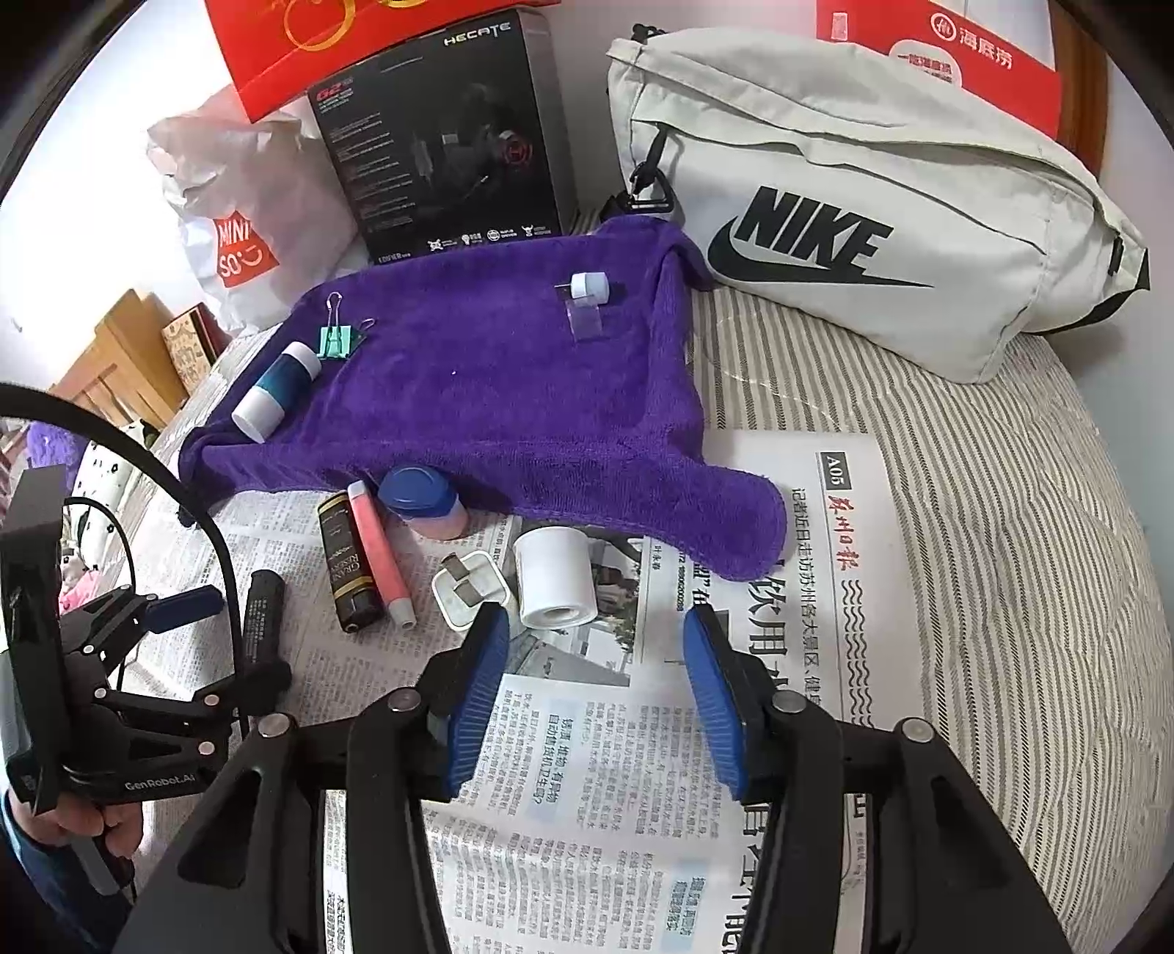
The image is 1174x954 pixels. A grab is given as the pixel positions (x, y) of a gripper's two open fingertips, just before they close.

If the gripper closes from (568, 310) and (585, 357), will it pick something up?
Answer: Yes

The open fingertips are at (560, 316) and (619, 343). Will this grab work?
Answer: Yes

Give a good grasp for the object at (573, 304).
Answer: [[557, 338], [611, 322]]

